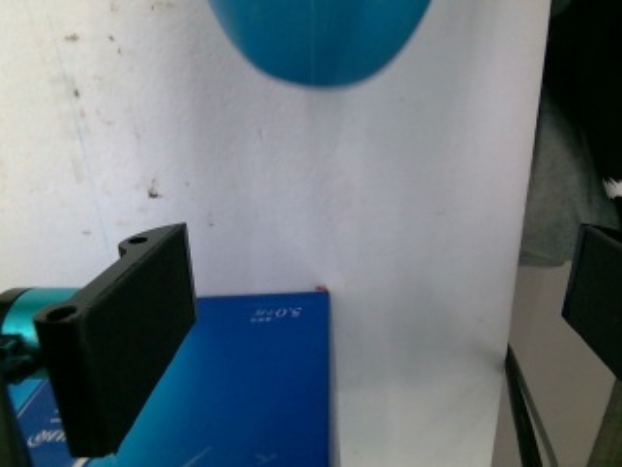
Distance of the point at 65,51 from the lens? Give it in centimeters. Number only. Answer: 26.4
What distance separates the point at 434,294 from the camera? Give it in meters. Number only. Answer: 0.316
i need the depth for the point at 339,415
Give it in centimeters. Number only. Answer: 36.0
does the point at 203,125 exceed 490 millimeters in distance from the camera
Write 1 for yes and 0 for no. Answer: 0
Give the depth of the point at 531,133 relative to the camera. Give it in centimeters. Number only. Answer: 27.0
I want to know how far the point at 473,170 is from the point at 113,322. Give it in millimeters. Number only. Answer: 259
